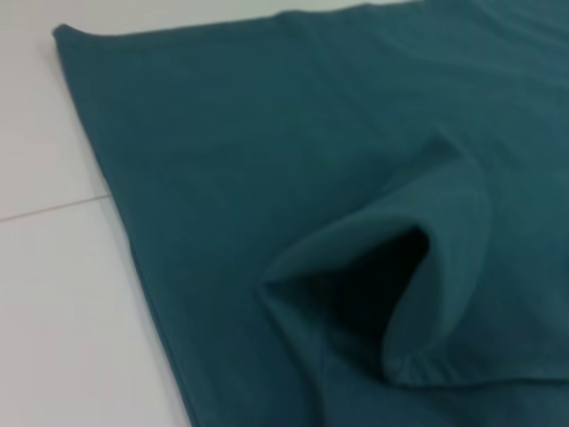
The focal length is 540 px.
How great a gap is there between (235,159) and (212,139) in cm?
2.3

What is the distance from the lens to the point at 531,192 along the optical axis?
0.32 metres

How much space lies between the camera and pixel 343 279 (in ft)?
0.85

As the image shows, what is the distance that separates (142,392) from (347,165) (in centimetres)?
17.3

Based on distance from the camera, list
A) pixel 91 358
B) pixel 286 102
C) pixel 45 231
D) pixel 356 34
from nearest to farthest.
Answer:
pixel 91 358 < pixel 45 231 < pixel 286 102 < pixel 356 34

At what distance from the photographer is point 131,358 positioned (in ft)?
0.74

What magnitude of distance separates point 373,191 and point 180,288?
4.91 inches

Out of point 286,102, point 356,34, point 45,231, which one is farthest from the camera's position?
point 356,34

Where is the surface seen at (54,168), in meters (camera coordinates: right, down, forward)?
(-0.123, -0.027, 0.301)

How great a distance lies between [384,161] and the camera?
1.076 ft

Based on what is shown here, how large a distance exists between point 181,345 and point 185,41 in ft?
0.84

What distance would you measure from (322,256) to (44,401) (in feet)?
0.43

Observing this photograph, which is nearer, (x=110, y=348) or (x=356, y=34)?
(x=110, y=348)

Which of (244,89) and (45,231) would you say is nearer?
(45,231)

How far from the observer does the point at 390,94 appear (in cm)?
38.2

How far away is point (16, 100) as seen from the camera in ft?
1.12

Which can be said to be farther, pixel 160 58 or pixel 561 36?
pixel 561 36

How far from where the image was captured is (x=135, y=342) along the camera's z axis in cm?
23.1

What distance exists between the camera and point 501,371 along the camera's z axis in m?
0.23

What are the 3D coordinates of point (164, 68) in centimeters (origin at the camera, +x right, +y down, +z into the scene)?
(-7.8, -10.3, 37.6)

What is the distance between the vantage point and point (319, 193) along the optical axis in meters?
0.30

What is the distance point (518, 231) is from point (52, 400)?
9.46 inches

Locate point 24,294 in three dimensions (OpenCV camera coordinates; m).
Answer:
(-0.113, 0.034, 0.244)
